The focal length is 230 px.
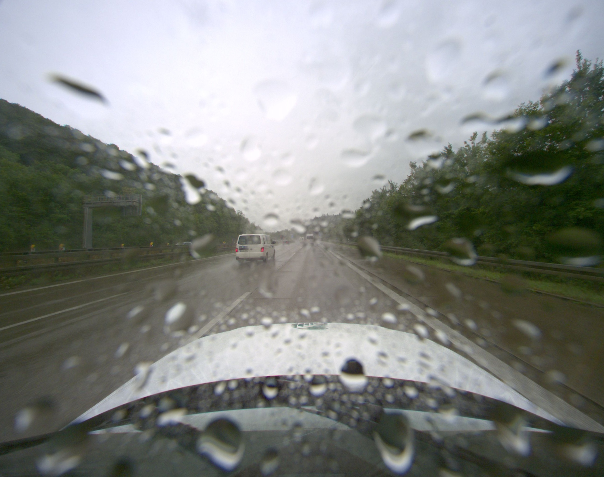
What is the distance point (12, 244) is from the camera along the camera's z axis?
26.1 m

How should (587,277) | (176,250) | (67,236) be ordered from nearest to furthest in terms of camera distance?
(587,277) < (176,250) < (67,236)

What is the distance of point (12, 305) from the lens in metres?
7.89

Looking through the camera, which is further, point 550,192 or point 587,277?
point 550,192

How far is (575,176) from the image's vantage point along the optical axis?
9.21 metres

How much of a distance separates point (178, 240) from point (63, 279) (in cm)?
5450

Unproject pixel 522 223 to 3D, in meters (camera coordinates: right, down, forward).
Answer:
(11.02, -0.72, 11.52)

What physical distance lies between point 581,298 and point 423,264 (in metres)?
6.84

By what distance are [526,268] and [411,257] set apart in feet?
23.6

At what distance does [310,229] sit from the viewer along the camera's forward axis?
70.6 metres

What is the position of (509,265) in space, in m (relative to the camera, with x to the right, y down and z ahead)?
(6.69, 0.93, 7.44)

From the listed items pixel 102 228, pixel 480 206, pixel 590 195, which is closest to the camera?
pixel 590 195

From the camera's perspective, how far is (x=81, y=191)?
3829cm

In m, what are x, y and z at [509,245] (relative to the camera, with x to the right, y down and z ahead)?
(10.76, 0.43, 11.98)

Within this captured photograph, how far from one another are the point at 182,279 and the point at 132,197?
1409 inches

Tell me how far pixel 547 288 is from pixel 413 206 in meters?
18.6

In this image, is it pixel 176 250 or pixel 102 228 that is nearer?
pixel 176 250

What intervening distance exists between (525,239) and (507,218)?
3083 mm

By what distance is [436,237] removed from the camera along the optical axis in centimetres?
2053

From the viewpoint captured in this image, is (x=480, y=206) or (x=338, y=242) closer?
(x=480, y=206)

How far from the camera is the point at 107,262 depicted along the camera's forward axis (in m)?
11.6

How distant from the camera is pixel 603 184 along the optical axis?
8455mm

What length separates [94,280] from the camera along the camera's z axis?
35.7 ft
